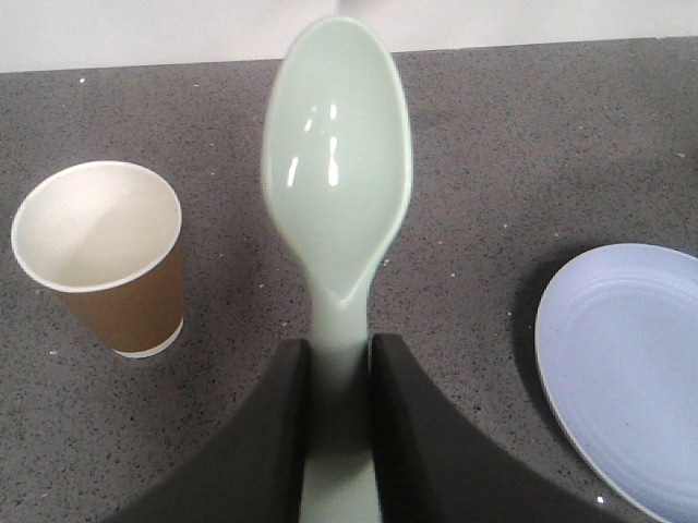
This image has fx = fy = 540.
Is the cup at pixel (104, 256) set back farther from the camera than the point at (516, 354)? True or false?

False

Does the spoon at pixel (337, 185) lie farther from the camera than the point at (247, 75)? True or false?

False

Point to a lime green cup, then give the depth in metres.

Not in frame

